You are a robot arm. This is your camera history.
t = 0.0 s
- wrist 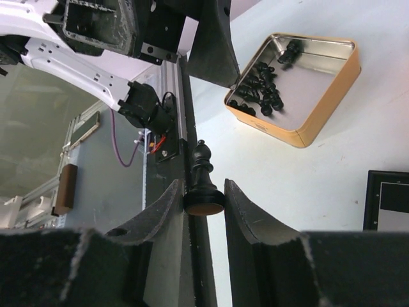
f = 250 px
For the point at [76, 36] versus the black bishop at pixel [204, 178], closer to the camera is the black bishop at pixel [204, 178].
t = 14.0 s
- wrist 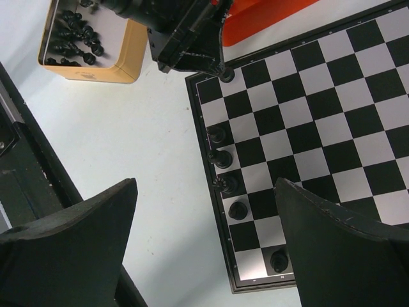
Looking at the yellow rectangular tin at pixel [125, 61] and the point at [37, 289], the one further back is the yellow rectangular tin at pixel [125, 61].
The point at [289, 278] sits 307 mm from the camera.
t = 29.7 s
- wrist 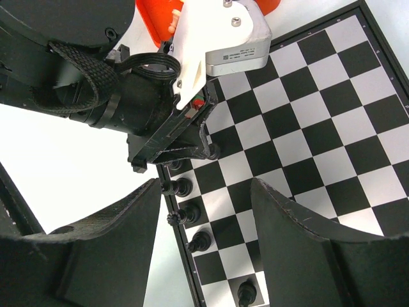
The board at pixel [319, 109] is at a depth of 291 mm.
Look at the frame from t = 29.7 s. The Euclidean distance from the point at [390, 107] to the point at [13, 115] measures 613 mm.
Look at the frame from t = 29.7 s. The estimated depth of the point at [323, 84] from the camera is 294 mm.
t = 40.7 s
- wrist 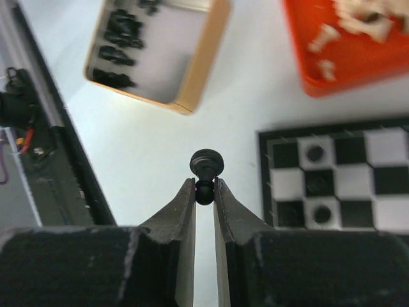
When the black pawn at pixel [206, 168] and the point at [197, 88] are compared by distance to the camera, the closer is the black pawn at pixel [206, 168].
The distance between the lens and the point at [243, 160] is 344 mm.
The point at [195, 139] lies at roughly 372 mm from the camera.
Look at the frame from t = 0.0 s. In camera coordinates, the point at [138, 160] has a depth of 672 mm.
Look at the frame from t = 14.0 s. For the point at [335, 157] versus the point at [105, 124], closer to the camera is the point at [335, 157].
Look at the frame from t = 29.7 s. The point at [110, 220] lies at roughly 84 mm from the camera.
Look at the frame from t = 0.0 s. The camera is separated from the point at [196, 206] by 135 mm.
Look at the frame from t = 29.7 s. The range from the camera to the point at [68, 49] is 126 mm.
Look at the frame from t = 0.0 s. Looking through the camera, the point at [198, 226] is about 487 mm away.
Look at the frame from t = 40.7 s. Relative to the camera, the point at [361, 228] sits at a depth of 270 mm.
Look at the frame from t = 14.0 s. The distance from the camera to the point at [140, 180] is 411 mm.
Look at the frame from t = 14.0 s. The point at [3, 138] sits 512 mm from the camera.
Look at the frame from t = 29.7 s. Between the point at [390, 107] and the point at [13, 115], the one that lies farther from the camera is the point at [13, 115].
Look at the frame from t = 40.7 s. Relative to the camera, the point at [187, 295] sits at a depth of 82 mm.
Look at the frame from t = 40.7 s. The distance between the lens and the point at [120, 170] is 421 mm.
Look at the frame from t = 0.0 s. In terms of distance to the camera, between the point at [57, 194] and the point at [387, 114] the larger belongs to the point at [57, 194].
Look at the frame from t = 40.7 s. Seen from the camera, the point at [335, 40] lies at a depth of 303 mm.
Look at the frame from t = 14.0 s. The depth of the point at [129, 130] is 431 mm.
